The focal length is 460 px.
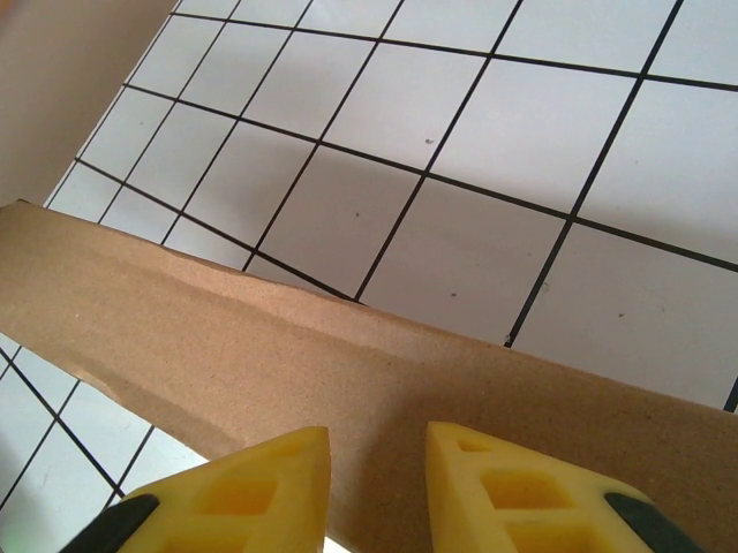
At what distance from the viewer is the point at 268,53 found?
1.393ft

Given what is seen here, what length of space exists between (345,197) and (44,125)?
40.5 centimetres

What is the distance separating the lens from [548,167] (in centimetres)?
27.7

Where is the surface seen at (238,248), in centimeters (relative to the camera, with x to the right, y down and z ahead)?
(-10.3, -2.6, 35.8)

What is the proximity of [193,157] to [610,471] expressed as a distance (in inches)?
16.64

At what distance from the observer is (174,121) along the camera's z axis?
0.449 m

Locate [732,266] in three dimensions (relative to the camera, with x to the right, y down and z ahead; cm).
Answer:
(17.9, -0.7, 22.1)

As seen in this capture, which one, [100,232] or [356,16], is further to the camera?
[356,16]

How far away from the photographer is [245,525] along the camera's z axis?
0.058 m

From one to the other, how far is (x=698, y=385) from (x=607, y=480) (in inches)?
7.45

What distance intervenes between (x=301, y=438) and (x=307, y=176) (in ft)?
0.968

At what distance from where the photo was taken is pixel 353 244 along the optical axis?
1.036 ft

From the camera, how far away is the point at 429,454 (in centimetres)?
8.9

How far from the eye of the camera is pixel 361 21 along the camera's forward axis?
1.271 feet

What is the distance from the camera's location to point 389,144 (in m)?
0.332

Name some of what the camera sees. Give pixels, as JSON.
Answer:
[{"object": "cardboard band", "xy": [231, 334]}]

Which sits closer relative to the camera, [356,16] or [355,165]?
[355,165]
